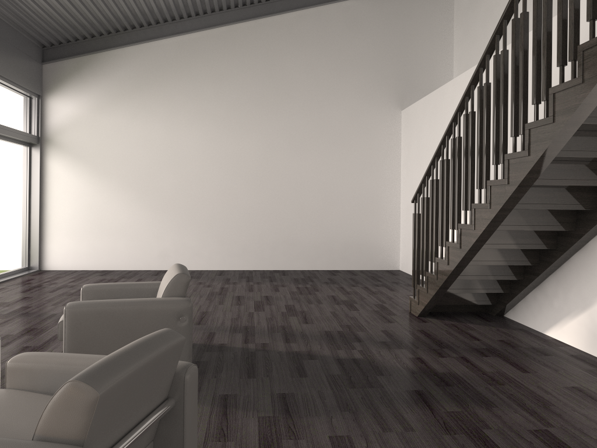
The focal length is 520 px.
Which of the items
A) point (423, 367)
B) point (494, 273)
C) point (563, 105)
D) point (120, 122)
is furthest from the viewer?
point (120, 122)

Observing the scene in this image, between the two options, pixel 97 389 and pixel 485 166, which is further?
pixel 485 166

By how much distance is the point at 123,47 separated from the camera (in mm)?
9268

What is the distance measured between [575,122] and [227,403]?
104 inches

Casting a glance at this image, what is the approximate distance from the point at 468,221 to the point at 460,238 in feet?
7.68

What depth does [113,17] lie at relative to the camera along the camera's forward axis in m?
8.51

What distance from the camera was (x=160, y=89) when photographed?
9338 mm

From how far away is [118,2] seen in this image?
26.5 ft

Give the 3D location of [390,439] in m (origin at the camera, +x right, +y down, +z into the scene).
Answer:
(0.48, 1.22, 2.68)

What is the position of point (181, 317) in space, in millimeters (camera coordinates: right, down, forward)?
(-815, 784, 3584)

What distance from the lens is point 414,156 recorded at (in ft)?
29.3

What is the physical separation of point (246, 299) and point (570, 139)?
4.31m

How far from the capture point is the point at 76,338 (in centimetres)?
340

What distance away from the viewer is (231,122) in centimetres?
945

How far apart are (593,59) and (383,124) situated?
698 centimetres

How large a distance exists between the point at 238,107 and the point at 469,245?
610 cm

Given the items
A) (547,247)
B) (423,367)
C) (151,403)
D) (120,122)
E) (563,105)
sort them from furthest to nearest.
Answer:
(120,122)
(547,247)
(423,367)
(563,105)
(151,403)

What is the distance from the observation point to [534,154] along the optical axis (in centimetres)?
334

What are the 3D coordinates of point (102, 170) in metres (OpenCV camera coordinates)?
(-3.51, -0.61, 9.24)

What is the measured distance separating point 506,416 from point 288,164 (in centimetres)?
698

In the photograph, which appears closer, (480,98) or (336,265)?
(480,98)

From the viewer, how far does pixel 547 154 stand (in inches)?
128

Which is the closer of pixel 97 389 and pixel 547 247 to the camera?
pixel 97 389
